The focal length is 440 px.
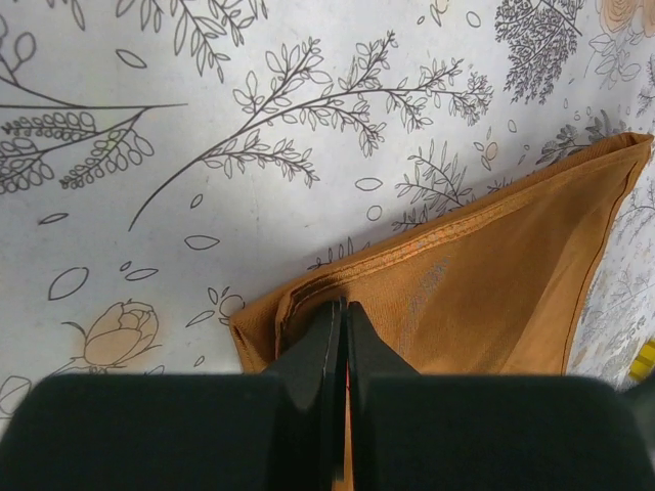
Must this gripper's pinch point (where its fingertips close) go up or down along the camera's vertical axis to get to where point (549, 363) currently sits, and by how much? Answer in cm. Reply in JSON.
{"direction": "down", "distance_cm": 6.2}

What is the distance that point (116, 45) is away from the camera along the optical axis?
8.8 centimetres

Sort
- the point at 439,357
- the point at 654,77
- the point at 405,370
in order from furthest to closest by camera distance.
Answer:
the point at 654,77 > the point at 439,357 > the point at 405,370

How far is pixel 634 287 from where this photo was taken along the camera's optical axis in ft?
1.258

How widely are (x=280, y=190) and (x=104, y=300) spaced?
5.1 centimetres

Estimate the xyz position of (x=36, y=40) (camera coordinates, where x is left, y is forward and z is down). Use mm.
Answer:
(52, 81, -36)

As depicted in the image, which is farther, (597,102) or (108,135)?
(597,102)

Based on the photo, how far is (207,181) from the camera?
10.9 centimetres

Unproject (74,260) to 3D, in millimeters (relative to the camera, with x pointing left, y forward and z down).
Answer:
(55, 99, 3)

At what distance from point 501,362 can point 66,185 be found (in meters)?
0.220

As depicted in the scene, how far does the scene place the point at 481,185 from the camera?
0.178 m

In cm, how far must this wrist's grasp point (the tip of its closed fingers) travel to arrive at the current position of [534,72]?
11.9

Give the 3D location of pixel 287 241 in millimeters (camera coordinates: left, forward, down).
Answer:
(12, 131, -1)

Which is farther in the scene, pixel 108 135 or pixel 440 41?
pixel 440 41

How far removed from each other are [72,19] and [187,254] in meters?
0.055

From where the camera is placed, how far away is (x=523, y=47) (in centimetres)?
16.0

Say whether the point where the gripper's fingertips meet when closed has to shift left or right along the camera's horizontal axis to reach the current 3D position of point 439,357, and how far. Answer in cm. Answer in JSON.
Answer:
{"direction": "right", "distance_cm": 4.7}

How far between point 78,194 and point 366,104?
78 millimetres

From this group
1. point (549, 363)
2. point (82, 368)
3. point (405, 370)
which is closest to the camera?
point (405, 370)

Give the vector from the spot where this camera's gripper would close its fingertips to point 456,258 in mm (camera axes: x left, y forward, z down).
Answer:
(-49, 33, -15)

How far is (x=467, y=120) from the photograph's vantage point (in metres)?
0.157

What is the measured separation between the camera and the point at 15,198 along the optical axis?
3.46 inches

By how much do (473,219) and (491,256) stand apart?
0.032 metres

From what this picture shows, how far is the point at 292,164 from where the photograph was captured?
0.122 m

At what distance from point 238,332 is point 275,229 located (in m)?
0.033

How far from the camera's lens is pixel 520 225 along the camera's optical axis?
0.201 m
